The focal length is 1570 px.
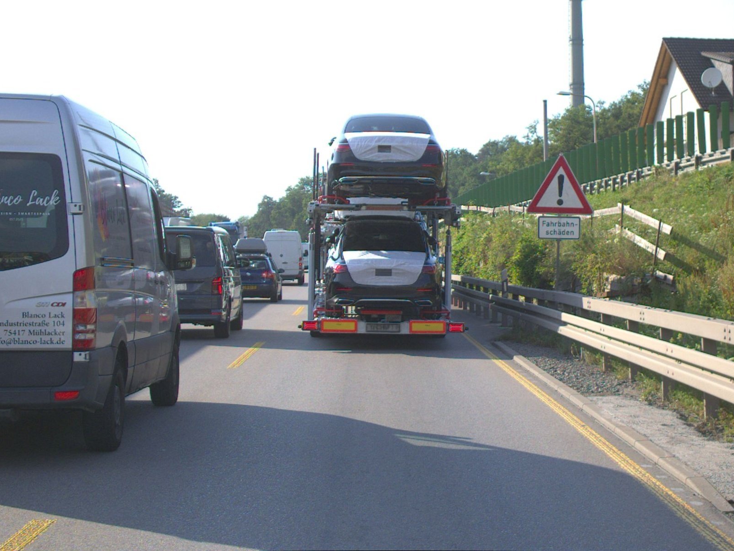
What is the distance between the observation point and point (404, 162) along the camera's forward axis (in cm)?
2380

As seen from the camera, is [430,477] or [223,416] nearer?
[430,477]

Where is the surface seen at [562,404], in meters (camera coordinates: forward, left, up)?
(15.83, -1.97, -1.29)

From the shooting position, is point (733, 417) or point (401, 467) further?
point (733, 417)

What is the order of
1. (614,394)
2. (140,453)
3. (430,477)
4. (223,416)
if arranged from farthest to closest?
(614,394) > (223,416) > (140,453) > (430,477)

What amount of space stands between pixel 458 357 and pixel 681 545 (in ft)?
47.4

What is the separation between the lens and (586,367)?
66.7ft

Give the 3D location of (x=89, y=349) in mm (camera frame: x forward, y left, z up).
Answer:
(10376, 1827, -484)

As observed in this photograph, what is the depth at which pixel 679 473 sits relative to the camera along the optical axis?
10.8 meters

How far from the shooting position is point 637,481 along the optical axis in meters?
10.6

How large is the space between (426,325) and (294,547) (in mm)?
15939

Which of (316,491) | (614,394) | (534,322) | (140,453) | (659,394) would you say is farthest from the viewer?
(534,322)

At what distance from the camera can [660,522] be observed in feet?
29.5

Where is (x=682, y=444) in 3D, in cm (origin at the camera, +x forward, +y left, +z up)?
(1211, -243, -130)

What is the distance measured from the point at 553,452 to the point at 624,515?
113 inches

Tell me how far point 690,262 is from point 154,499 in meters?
20.1

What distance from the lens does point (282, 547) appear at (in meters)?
8.20

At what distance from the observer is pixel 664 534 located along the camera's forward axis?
864 centimetres

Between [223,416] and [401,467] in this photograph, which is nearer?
[401,467]

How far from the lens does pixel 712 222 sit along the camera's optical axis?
31010 millimetres

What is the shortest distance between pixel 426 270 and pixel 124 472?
1323 cm

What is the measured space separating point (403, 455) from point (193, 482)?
6.89ft

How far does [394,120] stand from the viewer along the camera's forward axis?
78.2ft
